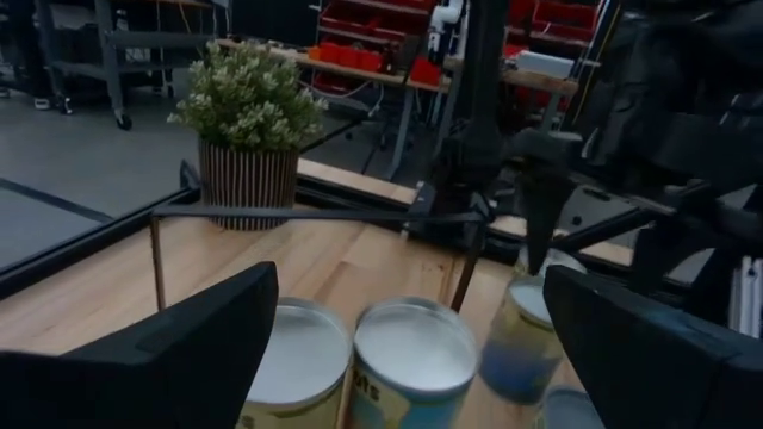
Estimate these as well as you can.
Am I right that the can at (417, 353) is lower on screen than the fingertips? Yes
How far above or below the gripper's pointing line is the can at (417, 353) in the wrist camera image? Down by 0.079 meters
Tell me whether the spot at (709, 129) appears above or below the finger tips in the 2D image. Above
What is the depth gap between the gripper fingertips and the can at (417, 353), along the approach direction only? 0.068 meters
